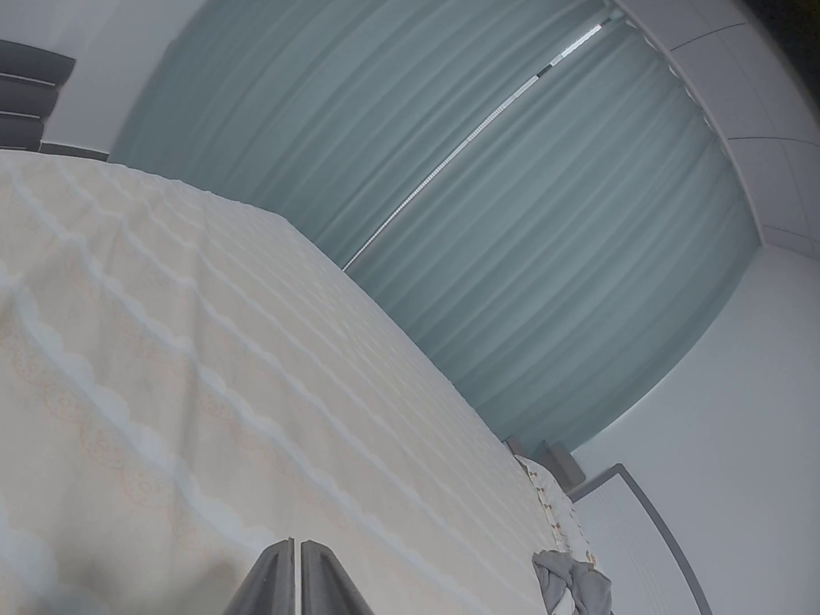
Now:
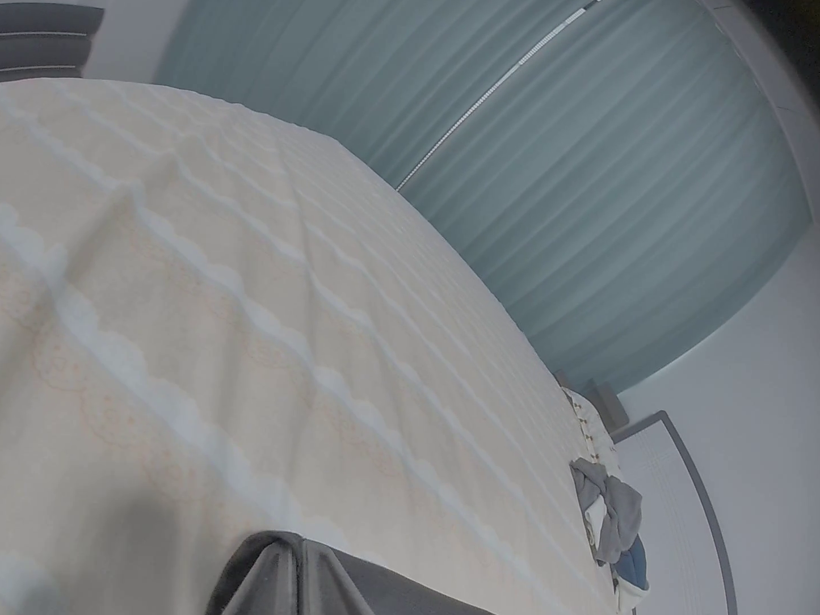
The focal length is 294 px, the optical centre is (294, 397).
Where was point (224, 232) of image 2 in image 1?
[49, 443]
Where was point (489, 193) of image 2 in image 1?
[437, 268]
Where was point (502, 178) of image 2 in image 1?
[450, 253]
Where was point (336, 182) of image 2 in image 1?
[270, 278]
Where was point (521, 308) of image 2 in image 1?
[471, 380]
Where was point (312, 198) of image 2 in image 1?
[226, 317]
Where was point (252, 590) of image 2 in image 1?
on the gripper
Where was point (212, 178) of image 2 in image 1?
[70, 317]
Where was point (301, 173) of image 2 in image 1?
[222, 276]
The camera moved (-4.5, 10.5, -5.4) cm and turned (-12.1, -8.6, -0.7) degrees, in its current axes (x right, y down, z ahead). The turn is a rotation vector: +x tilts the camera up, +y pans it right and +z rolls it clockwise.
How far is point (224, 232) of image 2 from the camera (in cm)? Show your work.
Same point in image 1: (49, 443)
Lens distortion: too large to triangulate
Depth ≈ 17.9 cm
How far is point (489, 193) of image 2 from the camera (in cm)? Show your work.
Same point in image 1: (437, 268)
Lens distortion: too large to triangulate
Depth ≈ 102.3 cm
